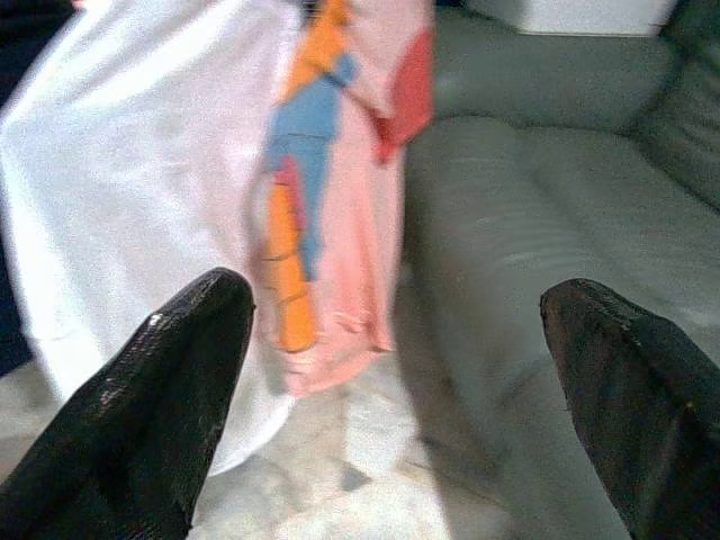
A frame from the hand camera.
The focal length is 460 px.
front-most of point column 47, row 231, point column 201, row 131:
point column 47, row 231
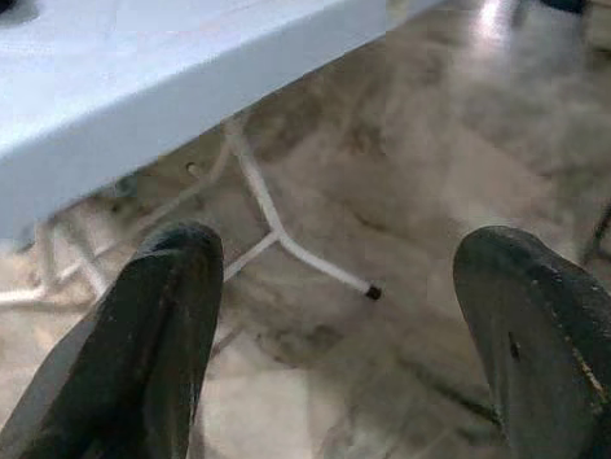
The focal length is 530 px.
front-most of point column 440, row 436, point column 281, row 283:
point column 440, row 436
